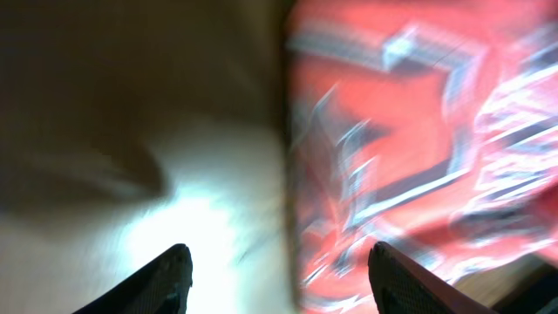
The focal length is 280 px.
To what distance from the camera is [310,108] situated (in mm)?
120

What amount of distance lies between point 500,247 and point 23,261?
287 mm

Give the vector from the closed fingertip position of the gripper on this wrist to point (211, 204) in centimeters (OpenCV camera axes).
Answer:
(-3.0, -1.3, 2.9)

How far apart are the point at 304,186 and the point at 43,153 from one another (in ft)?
0.327

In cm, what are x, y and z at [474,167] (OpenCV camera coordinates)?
(12.3, 0.7, 17.8)

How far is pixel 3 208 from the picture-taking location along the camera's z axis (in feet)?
0.302

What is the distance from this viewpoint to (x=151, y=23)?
9.6 cm

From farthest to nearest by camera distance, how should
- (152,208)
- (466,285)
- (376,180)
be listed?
(466,285), (376,180), (152,208)

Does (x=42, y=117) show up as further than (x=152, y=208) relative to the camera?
No

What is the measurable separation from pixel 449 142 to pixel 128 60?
0.163m

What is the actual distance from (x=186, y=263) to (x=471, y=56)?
165 mm

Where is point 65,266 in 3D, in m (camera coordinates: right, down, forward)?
(-0.081, 0.041, 0.105)

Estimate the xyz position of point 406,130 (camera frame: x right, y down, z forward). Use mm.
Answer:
(63, -14, 143)

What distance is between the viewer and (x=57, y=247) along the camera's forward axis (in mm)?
102

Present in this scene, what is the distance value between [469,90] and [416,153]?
4.6 cm

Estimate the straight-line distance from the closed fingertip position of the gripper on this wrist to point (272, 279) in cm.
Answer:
6.4

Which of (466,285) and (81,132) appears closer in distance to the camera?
(81,132)

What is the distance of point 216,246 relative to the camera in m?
0.131

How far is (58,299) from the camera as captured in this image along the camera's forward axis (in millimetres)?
107

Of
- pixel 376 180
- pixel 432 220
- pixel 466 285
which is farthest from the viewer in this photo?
pixel 466 285

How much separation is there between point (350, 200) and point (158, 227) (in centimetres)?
9.1

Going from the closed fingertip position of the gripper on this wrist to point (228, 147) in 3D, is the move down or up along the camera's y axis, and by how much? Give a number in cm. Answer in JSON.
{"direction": "up", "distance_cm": 3.8}

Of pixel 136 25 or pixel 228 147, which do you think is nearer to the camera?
pixel 136 25

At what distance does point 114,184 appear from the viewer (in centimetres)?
10.5

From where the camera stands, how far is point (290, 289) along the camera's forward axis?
159 mm

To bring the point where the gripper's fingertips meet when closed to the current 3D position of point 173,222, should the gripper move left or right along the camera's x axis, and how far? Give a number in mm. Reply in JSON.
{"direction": "left", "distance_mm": 44}

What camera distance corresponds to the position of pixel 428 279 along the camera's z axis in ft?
0.219
